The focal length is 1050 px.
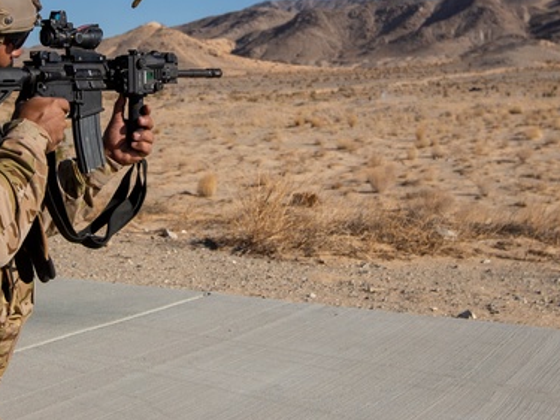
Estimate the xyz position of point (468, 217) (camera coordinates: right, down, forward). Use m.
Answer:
(1.89, 0.06, 10.93)

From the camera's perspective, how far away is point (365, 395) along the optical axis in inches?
162

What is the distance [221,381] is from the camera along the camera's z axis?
422cm

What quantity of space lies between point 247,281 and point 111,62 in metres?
4.59

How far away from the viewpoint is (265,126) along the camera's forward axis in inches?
1018

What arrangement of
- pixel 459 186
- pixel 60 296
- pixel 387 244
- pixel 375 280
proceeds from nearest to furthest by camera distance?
pixel 60 296 → pixel 375 280 → pixel 387 244 → pixel 459 186

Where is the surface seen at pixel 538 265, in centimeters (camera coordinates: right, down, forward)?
(203, 43, 861)

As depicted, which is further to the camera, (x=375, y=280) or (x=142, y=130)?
(x=375, y=280)

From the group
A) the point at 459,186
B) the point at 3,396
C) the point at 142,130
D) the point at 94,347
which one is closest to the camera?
the point at 142,130

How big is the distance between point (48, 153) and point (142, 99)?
1.56 feet

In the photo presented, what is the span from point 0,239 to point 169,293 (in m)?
3.63

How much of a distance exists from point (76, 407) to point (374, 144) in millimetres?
17132

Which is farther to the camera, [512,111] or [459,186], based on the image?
[512,111]

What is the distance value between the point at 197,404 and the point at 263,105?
3209cm

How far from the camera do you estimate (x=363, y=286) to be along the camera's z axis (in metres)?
7.52

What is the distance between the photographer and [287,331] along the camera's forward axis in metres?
5.09

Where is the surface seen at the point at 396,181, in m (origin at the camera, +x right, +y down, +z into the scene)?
(1.60, -0.41, 14.83)

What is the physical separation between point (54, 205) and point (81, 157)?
0.53 ft

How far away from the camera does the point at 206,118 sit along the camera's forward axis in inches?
1149

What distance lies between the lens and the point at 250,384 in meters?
4.19

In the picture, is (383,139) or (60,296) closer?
(60,296)

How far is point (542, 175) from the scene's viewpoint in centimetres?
1550

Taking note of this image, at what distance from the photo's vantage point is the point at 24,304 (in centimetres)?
289
